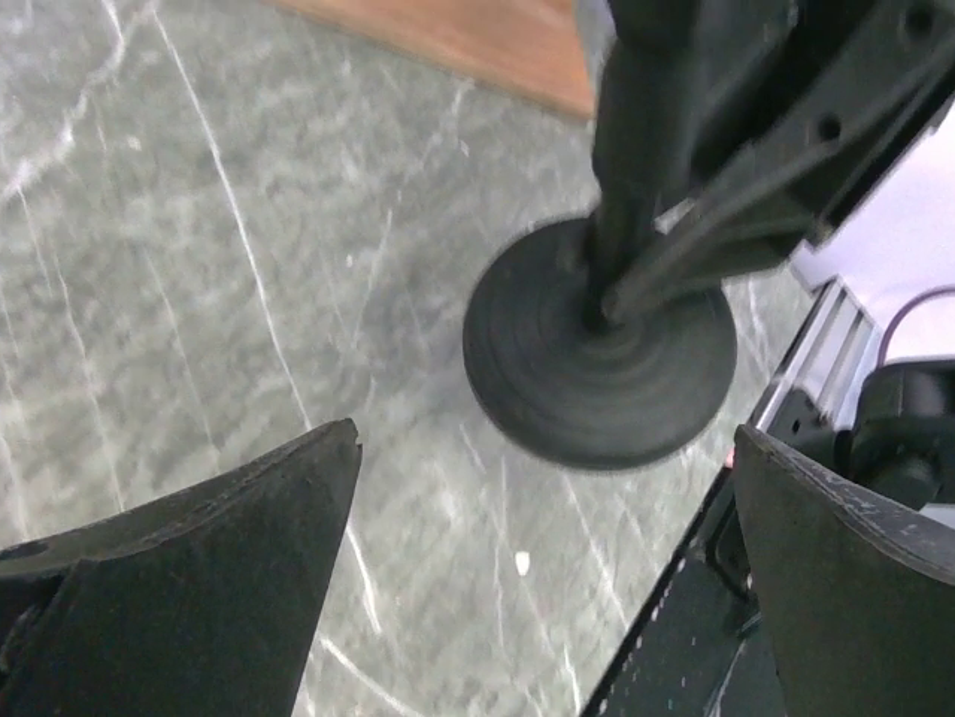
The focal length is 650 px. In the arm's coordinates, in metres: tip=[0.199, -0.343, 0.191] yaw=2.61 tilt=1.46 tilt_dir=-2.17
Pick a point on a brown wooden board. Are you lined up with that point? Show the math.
Brown wooden board: at (503, 41)
Spot straight below the gripper: (316, 579)
Offset right in the image ≈ 0.043 m
Offset up in the image ≈ 0.386 m
Image right, in the arm's axes = (cos(yaw), sin(yaw)) = (cos(2.61), sin(2.61)) = (-0.862, 0.507)
Image up, in the arm's axes = (-sin(yaw), cos(yaw)) = (-0.507, -0.862)
Move = offset right × image right + offset up × image up = 0.043 × (-0.862, 0.507) + 0.386 × (-0.507, -0.862) = (-0.233, -0.311) m
New position = tip + move = (0.199, -0.343) + (-0.233, -0.311) = (-0.034, -0.654) m
Distance to move = √((-0.233)² + (-0.311)²) = 0.389 m
Lined up (within 0.02 m)? 0.389 ≥ 0.02, so no
